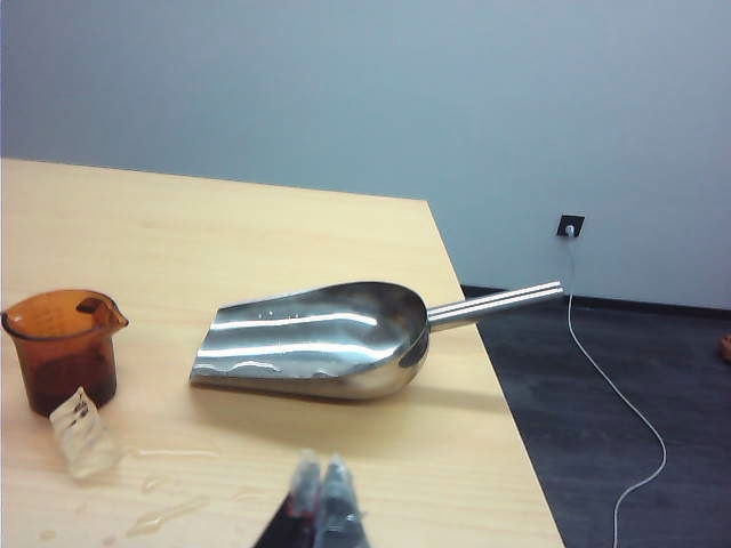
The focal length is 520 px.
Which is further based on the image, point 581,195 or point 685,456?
point 581,195

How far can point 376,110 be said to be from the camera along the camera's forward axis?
1.708 m

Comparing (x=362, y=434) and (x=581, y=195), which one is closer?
(x=362, y=434)

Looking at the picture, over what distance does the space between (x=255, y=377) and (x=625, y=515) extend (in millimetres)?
1231

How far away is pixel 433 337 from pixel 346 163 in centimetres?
140.8

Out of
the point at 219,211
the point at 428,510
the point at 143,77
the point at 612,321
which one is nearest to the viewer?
the point at 428,510

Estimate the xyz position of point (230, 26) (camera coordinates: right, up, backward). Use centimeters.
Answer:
(-42.7, 73.8, -156.9)

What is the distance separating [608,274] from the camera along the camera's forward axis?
2088 mm

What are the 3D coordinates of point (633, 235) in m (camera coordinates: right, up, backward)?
(1.008, 0.141, -2.014)

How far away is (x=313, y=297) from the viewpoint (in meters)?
0.418

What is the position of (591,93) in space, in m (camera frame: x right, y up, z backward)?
(0.733, 0.600, -1.747)

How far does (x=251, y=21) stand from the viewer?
1.563 metres

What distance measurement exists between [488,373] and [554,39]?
5.145 ft

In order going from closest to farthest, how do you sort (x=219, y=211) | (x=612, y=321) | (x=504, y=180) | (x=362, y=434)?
1. (x=362, y=434)
2. (x=219, y=211)
3. (x=504, y=180)
4. (x=612, y=321)

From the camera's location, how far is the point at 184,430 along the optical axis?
12.59 inches

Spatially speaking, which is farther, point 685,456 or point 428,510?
point 685,456

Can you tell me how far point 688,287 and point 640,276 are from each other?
22.0cm

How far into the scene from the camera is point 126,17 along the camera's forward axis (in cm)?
154.9

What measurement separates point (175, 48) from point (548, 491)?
1.628 meters

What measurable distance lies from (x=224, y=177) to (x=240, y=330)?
149.3cm

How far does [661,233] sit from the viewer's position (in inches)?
79.30

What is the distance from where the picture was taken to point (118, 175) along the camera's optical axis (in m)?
0.724

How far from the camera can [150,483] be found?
283mm
